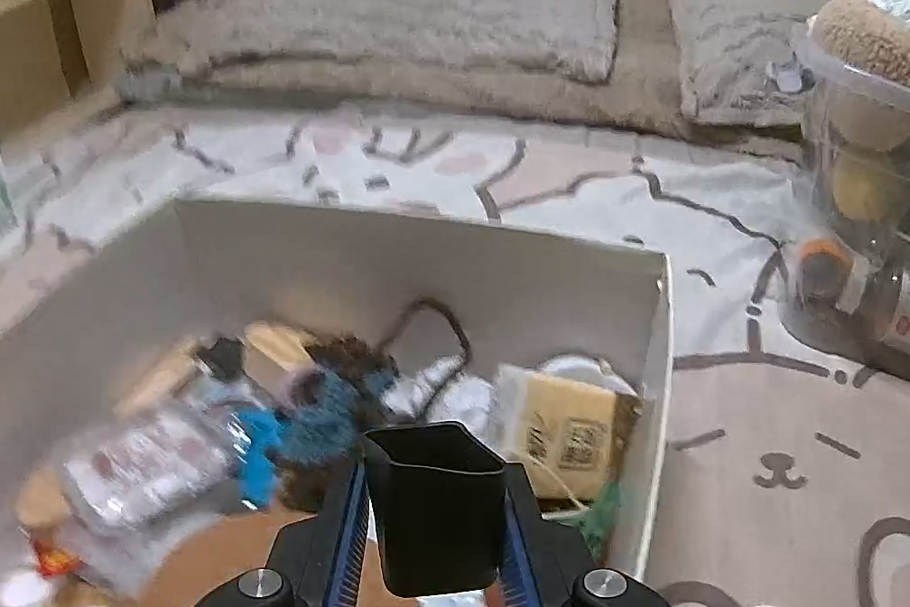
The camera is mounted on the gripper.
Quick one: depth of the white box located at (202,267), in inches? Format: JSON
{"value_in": 14}
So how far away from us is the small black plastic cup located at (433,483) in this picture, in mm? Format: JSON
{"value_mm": 102}
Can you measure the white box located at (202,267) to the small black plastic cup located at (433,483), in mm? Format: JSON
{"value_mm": 314}
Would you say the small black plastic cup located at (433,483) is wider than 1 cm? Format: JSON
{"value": true}
